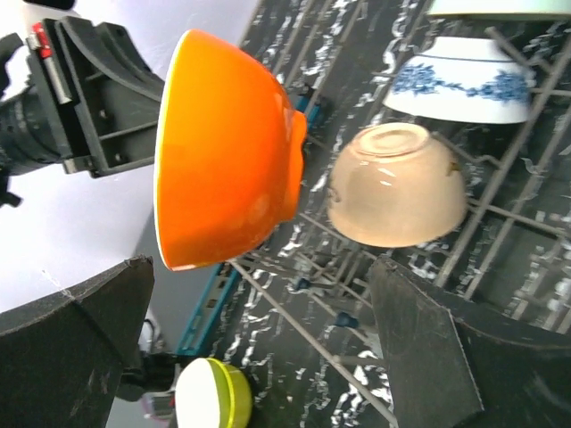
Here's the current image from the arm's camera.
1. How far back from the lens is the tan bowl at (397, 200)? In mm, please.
283
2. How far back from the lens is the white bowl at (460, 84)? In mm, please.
284
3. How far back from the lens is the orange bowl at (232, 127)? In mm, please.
151
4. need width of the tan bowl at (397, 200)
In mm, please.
102
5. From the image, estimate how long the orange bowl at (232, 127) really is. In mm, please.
95
